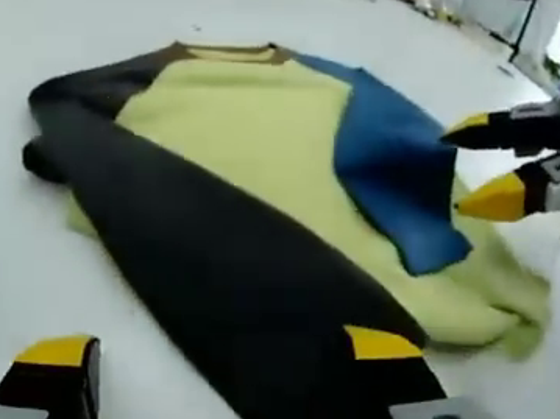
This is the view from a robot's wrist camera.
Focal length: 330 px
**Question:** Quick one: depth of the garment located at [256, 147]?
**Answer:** The camera is 232 millimetres from the garment located at [256, 147].

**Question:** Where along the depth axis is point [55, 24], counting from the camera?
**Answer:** That's 308 millimetres.

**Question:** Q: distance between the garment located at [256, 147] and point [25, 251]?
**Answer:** Approximately 165 millimetres.

